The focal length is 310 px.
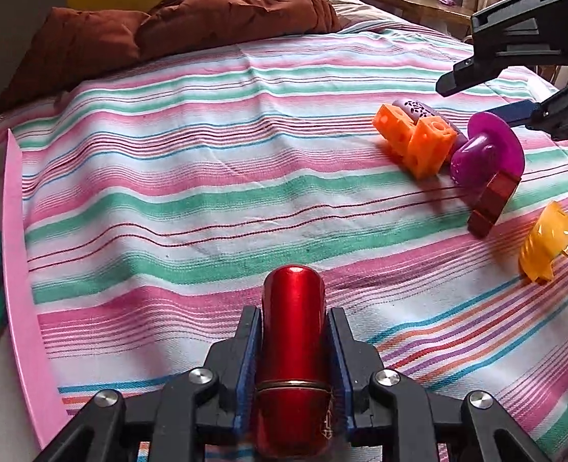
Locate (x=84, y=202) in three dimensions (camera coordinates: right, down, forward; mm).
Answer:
(-121, -18, 162)

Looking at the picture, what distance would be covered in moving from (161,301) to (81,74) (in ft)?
1.113

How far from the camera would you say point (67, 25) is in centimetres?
24.0

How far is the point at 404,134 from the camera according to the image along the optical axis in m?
0.195

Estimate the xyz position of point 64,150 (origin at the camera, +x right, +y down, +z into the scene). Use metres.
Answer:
(-0.183, -0.067, 0.207)

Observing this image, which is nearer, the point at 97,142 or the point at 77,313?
the point at 77,313

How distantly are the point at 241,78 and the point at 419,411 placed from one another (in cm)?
30.7

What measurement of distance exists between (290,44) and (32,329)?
1.346 feet

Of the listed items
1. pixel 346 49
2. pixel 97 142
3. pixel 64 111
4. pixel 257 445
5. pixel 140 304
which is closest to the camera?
pixel 257 445

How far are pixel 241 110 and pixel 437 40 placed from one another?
0.462 meters

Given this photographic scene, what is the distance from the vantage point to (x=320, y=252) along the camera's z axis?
0.152m

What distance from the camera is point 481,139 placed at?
7.01 inches

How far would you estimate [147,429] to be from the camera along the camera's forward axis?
60 mm

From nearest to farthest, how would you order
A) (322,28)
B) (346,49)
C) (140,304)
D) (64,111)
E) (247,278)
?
1. (140,304)
2. (247,278)
3. (64,111)
4. (346,49)
5. (322,28)

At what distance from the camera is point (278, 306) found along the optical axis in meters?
0.106

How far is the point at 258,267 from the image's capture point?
0.475ft

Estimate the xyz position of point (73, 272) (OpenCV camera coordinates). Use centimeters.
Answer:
(-10.9, 2.1, 13.5)

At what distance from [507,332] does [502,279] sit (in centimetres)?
3.4

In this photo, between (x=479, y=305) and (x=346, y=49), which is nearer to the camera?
(x=479, y=305)

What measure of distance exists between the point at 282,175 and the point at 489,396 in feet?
0.524

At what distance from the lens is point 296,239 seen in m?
0.157

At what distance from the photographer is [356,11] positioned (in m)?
0.489

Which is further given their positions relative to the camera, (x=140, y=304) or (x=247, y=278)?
(x=247, y=278)
